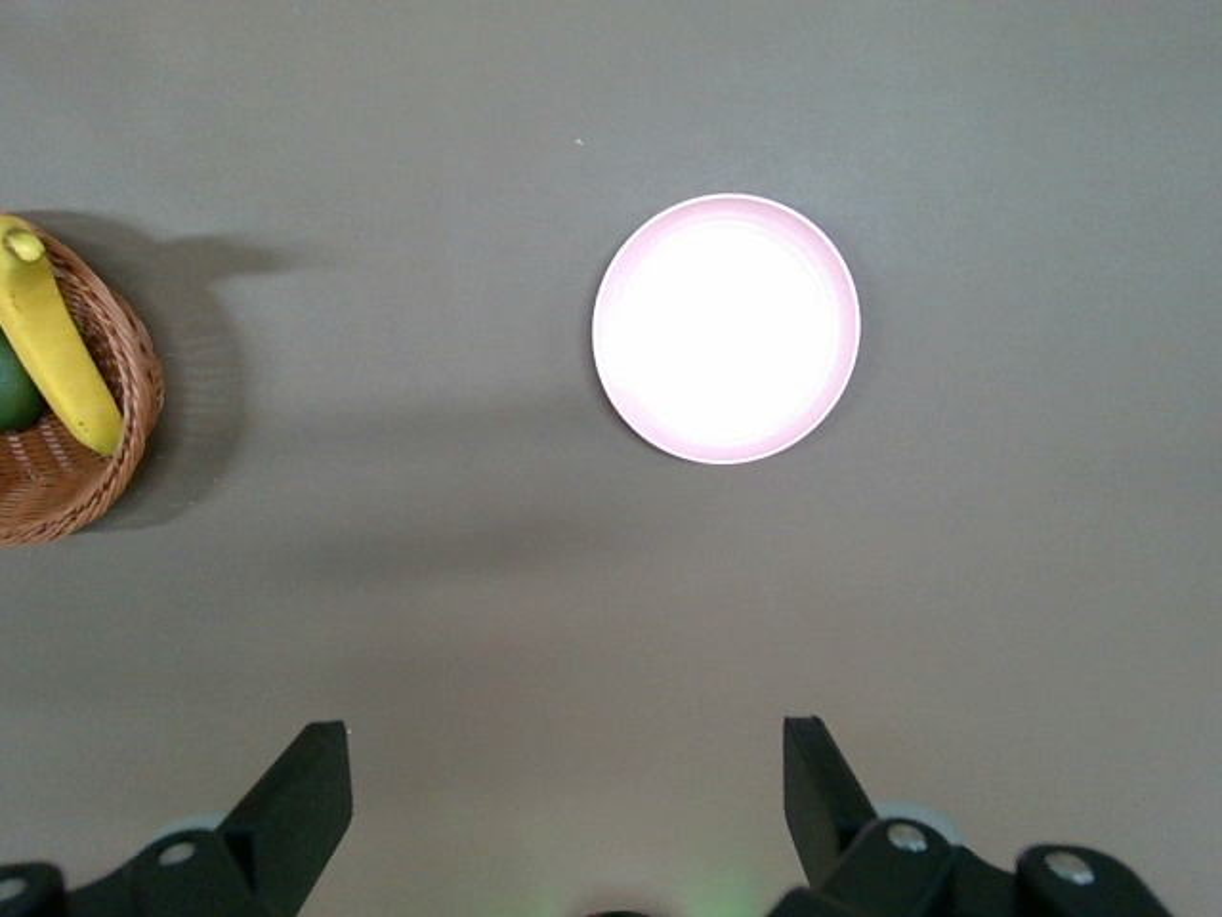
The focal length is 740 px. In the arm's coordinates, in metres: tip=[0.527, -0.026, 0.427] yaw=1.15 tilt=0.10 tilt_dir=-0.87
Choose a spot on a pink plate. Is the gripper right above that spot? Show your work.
Pink plate: pixel (726, 329)
Where the gripper would land: (619, 427)
Error right in the image ≈ 0.082 m
Error up in the image ≈ 0.075 m
Image right, in the arm's axes = (cos(yaw), sin(yaw)) = (cos(1.15), sin(1.15)) = (0.408, 0.913)
Image up, in the arm's axes = (-sin(yaw), cos(yaw)) = (-0.913, 0.408)
Move = error right × image right + error up × image up = 0.082 × (0.408, 0.913) + 0.075 × (-0.913, 0.408) = (-0.035, 0.105) m
New position = tip + move = (0.527, -0.026) + (-0.035, 0.105) = (0.492, 0.079) m
Length of the move = √((-0.035)² + 0.105²) = 0.111 m
Lined up (within 0.02 m)? 0.111 ≥ 0.02, so no
